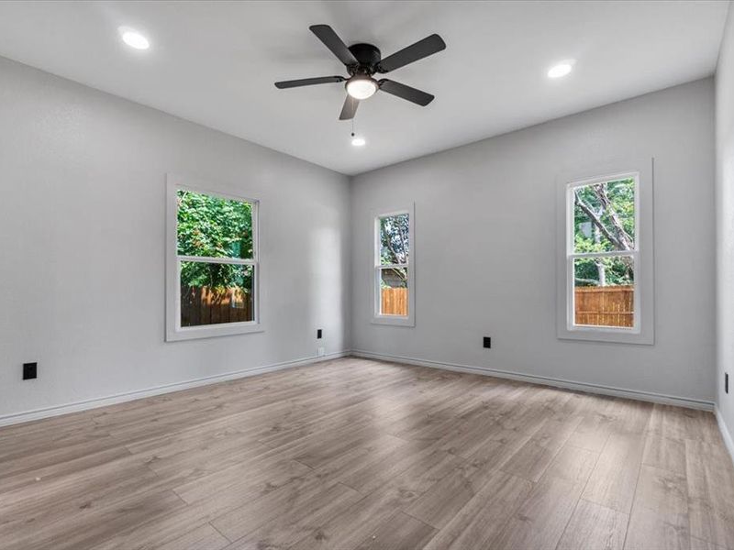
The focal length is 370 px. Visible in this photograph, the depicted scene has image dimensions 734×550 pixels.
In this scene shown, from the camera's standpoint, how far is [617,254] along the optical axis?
11.7 feet

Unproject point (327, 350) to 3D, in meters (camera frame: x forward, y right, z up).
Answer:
(5.21, -0.57, -1.07)

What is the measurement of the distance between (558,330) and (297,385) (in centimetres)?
271

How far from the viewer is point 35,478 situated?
6.32 ft

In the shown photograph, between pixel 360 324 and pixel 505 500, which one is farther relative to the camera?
pixel 360 324

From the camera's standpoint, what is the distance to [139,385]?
10.9 feet

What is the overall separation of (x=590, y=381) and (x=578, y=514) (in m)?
2.27

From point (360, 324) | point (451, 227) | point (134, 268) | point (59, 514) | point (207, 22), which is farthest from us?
point (360, 324)

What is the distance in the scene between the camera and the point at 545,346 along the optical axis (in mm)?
3914

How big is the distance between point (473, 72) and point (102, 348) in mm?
3841

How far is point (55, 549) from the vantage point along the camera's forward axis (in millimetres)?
1405

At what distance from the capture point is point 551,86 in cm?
324

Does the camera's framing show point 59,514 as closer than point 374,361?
Yes

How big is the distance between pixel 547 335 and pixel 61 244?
4512 mm

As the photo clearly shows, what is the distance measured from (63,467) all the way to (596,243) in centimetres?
453

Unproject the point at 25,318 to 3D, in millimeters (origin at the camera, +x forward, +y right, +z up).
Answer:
(2701, -2580, -328)

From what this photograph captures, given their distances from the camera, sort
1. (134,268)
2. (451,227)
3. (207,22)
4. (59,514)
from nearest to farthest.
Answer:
(59,514), (207,22), (134,268), (451,227)

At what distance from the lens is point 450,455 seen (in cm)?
227

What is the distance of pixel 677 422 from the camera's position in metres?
2.85

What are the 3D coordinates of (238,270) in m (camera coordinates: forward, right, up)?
(4.25, -1.50, 0.05)

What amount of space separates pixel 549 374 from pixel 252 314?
3.31 m

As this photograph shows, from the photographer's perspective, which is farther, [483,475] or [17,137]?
[17,137]

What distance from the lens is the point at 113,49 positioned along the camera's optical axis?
8.53 feet
